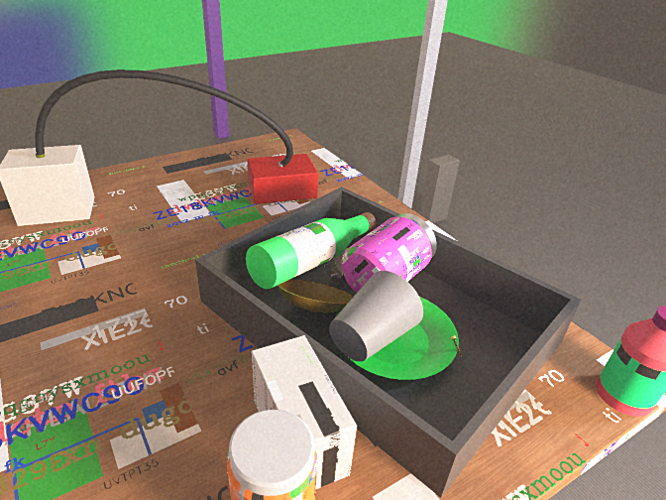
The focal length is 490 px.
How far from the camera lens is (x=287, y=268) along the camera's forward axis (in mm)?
629

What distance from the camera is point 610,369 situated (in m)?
0.587

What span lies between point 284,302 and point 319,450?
0.282 metres

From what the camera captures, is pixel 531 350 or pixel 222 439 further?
pixel 531 350

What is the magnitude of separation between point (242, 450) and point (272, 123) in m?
0.629

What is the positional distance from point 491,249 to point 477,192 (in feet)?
1.842

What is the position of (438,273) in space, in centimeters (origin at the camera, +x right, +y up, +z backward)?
(16.1, -3.6, -76.0)

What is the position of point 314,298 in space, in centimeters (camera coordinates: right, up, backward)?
(-2.7, -6.8, -69.7)

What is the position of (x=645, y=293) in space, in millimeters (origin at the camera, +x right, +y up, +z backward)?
(1345, -186, -2194)

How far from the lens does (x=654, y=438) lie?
1.598 metres

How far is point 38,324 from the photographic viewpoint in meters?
0.639

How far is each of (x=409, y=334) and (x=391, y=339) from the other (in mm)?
73

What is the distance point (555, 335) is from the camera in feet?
1.962

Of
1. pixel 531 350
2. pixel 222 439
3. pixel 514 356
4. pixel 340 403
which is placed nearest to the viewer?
pixel 340 403

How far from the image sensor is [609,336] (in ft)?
6.429

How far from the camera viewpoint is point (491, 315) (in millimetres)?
704

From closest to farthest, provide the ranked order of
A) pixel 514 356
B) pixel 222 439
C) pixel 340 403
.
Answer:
pixel 340 403 → pixel 222 439 → pixel 514 356

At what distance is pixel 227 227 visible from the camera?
0.854m

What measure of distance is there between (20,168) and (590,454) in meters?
0.885

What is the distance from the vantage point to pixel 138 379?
0.578 meters

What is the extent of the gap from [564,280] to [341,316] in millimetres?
1943

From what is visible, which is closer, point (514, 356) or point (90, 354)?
point (90, 354)
